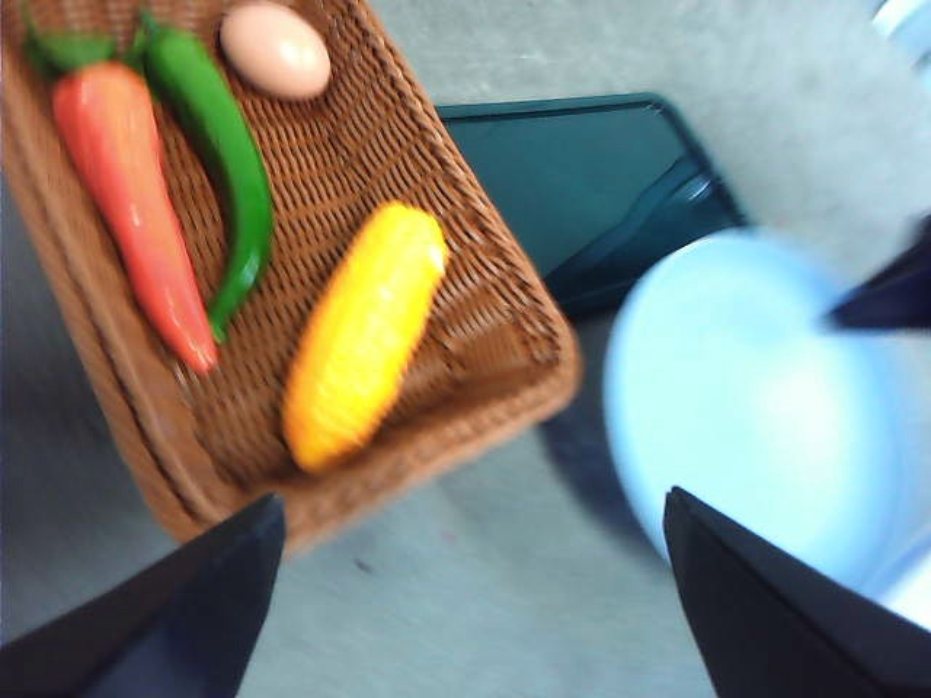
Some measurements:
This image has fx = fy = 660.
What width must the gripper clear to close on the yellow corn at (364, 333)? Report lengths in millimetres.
47 mm
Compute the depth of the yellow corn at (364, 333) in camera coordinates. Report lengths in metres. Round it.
0.29 m
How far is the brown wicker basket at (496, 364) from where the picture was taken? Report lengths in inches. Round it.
13 in
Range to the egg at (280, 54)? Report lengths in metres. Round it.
0.35 m
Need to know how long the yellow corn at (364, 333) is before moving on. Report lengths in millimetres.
134 mm
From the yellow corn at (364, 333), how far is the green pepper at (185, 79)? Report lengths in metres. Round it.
0.16 m
